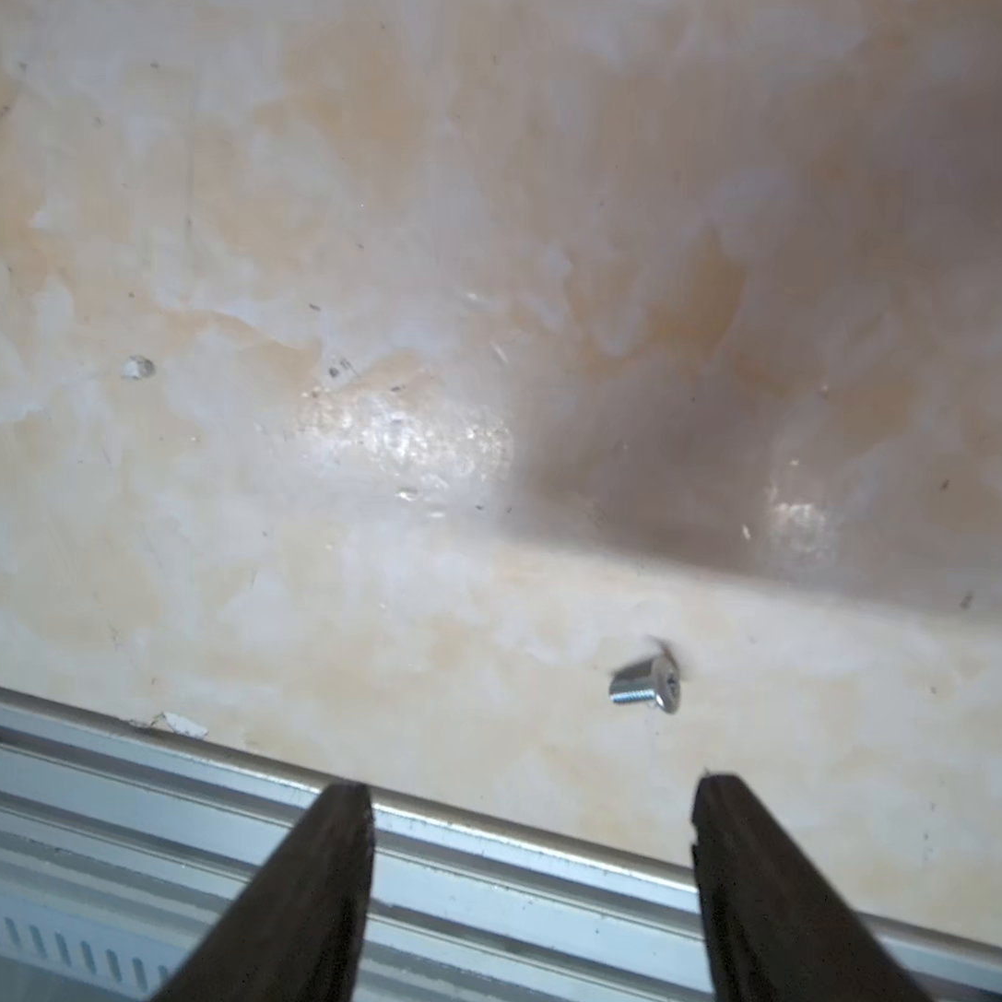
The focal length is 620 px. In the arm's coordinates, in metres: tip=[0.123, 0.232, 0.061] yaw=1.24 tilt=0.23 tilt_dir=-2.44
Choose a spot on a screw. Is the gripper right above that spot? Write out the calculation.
Screw: at (644, 679)
Spot straight below the gripper: (573, 622)
Error right in the picture ≈ 0.017 m
Error up in the picture ≈ -0.012 m
Picture right, in the arm's axes = (cos(yaw), sin(yaw)) = (cos(1.24), sin(1.24)) = (0.325, 0.946)
Picture up, in the arm's axes = (-sin(yaw), cos(yaw)) = (-0.946, 0.325)
Move = error right · picture right + error up · picture up = 0.017 · (0.325, 0.946) + (-0.012) · (-0.946, 0.325) = (0.017, 0.012) m
New position = tip + move = (0.123, 0.232) + (0.017, 0.012) = (0.140, 0.244) m
Distance to move = √(0.017² + 0.012²) = 0.021 m
Lined up (within 0.02 m)? 0.021 ≥ 0.02, so no
